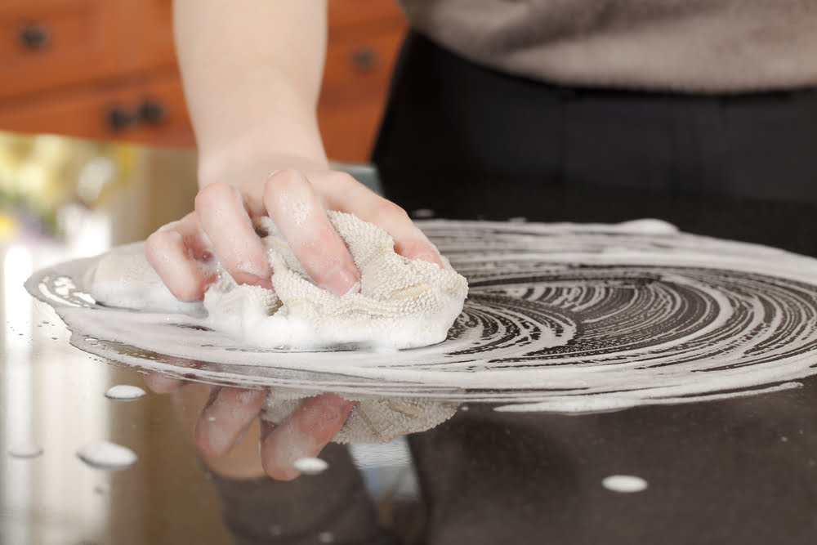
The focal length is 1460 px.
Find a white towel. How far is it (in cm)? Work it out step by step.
Pixel: (315, 316)
Edge pixels: (93, 274), (443, 339)
Size in pixels = sqrt((443 - 93)^2 + (339 - 274)^2) = 356 px
Physical size: about 17.0 cm
Depth = focal length * physical size / size in pixels = 1460 * 17.0 / 356 = 69.7 cm
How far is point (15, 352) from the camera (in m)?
0.67
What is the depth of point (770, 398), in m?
0.63
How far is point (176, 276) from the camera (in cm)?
72.8
